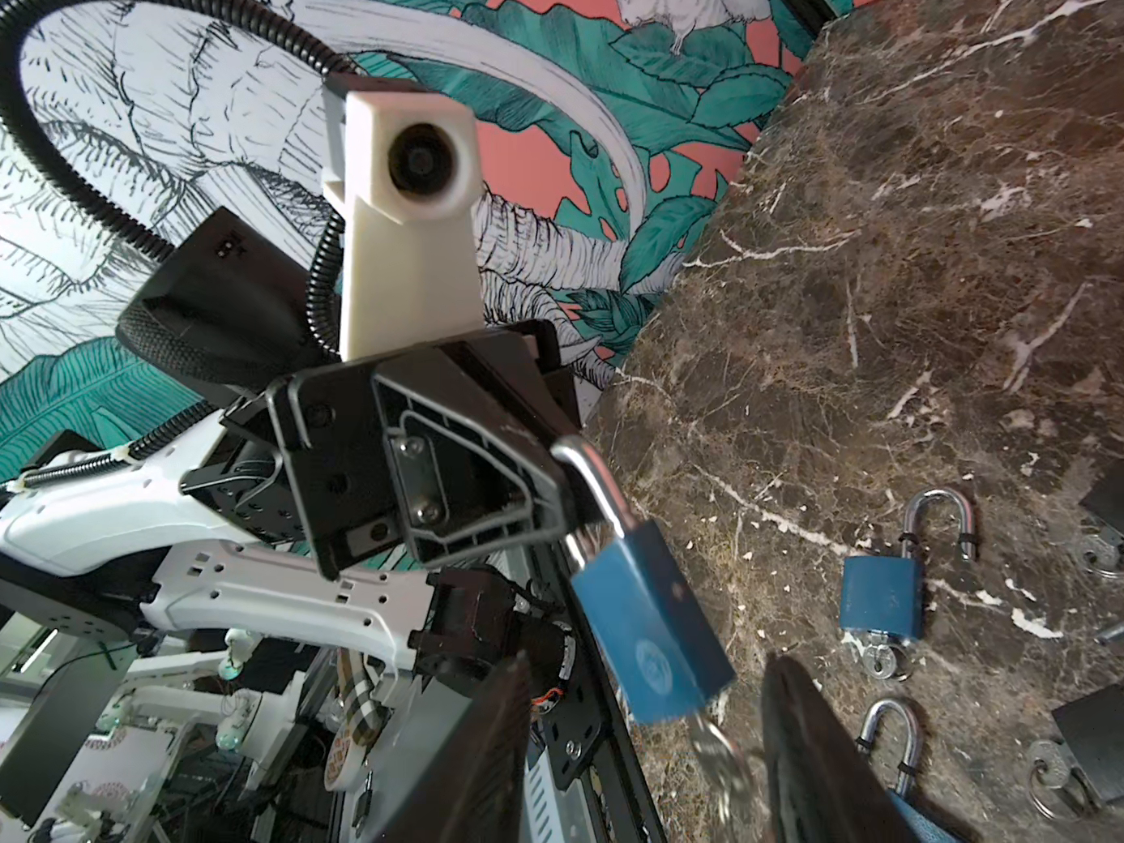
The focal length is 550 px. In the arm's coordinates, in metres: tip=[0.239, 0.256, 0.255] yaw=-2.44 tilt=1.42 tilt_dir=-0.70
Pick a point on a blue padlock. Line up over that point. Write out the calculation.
Blue padlock: at (647, 621)
Spot straight below the gripper: (710, 716)
Error right in the picture: about -0.005 m
Error up in the picture: about 0.016 m
Picture right, in the arm's axes = (cos(yaw), sin(yaw)) = (cos(-2.44), sin(-2.44)) = (-0.764, -0.645)
Picture up, in the arm's axes = (-sin(yaw), cos(yaw)) = (0.645, -0.764)
Move = error right * picture right + error up * picture up = -0.005 * (-0.764, -0.645) + 0.016 * (0.645, -0.764) = (0.014, -0.009) m
Target = tip + move = (0.239, 0.256) + (0.014, -0.009) = (0.253, 0.247) m
Distance to move = sqrt(0.014^2 + (-0.009)^2) = 0.017 m
Lined up already (within 0.02 m)? 0.017 < 0.02, so yes
